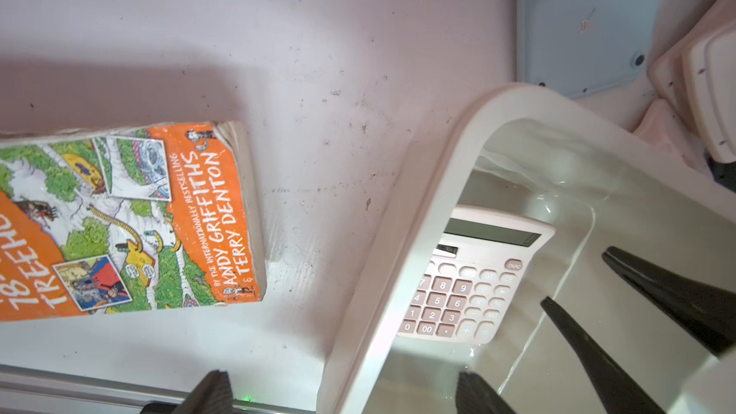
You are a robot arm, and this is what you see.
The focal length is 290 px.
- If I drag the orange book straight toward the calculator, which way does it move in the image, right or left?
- Right
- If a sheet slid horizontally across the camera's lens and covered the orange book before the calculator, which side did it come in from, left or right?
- Left
